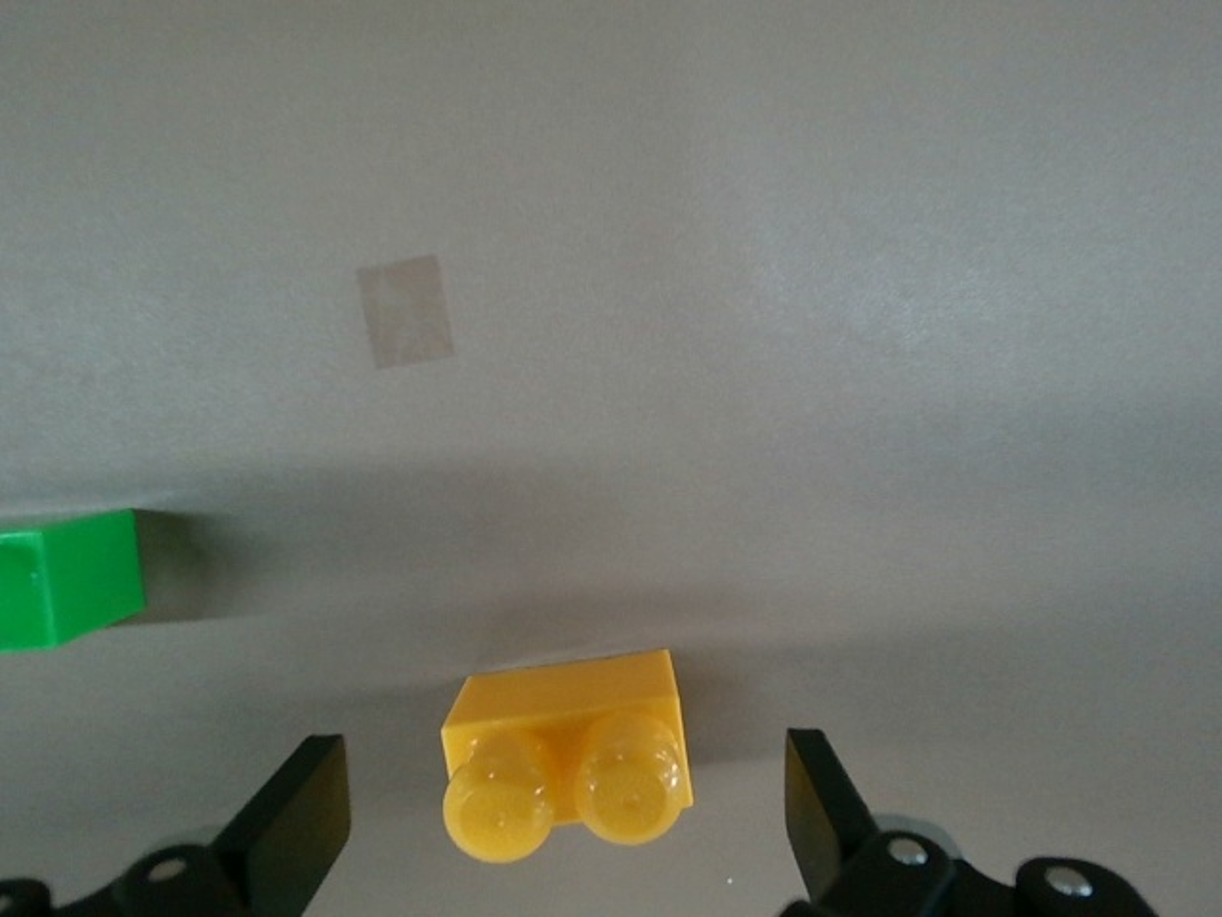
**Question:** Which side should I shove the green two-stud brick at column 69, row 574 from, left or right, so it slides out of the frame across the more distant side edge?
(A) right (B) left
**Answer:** (B)

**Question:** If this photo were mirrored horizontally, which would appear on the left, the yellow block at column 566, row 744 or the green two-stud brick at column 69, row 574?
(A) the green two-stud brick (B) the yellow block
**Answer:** (B)

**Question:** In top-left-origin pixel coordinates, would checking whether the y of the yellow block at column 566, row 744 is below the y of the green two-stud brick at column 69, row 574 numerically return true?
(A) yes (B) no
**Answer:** (B)

